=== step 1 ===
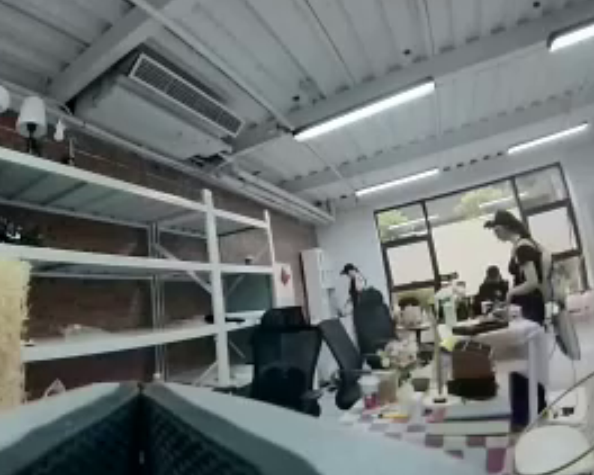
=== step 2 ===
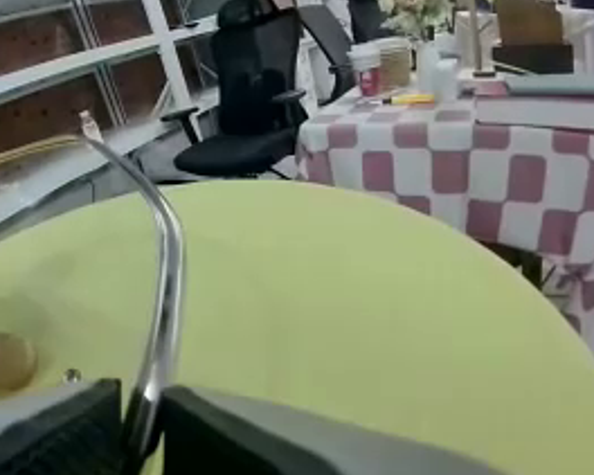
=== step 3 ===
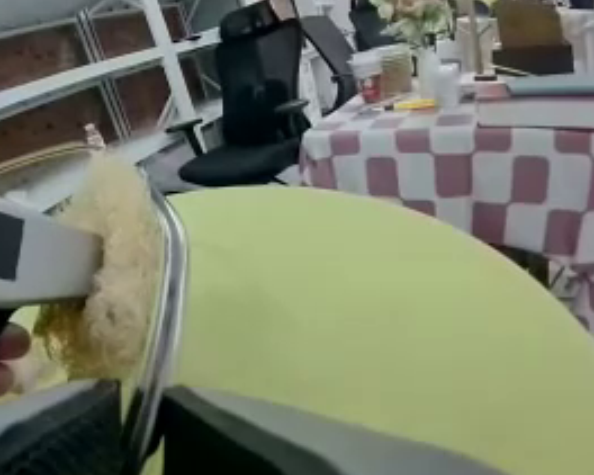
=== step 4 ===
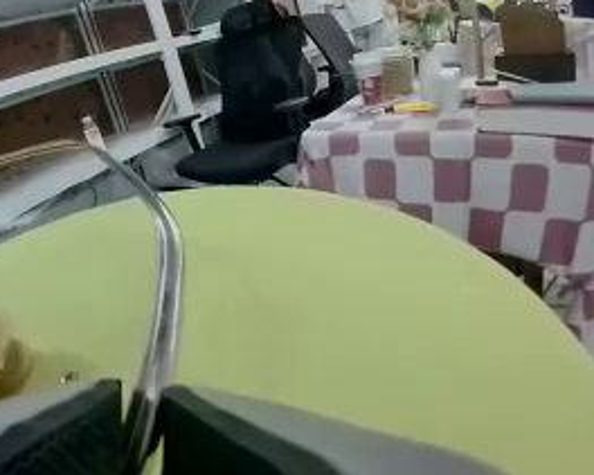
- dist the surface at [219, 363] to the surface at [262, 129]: 1.61 m
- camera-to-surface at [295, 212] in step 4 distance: 0.33 m
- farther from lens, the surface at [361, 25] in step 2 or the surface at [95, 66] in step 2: the surface at [361, 25] in step 2
